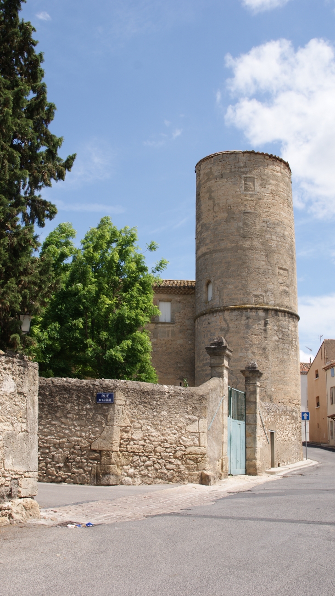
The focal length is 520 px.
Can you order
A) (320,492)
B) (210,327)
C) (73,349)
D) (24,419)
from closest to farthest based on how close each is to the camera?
(24,419) < (320,492) < (73,349) < (210,327)

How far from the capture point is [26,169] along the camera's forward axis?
9.06 meters

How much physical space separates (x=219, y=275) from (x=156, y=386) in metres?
12.5

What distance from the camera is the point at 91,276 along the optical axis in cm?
1889

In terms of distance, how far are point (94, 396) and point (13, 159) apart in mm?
4861

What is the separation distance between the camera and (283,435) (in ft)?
65.1

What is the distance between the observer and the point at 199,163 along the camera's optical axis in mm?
25062

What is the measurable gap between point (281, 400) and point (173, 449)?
11.7 metres

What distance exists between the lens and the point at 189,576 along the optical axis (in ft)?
13.4

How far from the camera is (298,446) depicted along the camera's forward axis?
22562mm

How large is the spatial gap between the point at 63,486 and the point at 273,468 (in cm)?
1008

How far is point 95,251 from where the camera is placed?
65.4ft

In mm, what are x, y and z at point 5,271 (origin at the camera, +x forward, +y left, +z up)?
(7602, 2363, 385)

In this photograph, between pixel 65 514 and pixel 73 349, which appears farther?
pixel 73 349

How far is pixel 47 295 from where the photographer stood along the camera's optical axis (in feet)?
26.4

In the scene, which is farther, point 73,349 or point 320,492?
point 73,349

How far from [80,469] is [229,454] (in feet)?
15.7

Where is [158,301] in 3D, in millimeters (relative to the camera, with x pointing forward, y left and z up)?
(26375, 454, -198)

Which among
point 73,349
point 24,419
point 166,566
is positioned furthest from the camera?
point 73,349

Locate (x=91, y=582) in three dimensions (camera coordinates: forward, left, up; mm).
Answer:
(4008, 585, -2190)

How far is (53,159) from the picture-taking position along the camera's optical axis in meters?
9.47

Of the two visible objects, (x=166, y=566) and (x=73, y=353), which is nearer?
(x=166, y=566)

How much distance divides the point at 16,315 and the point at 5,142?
2602mm
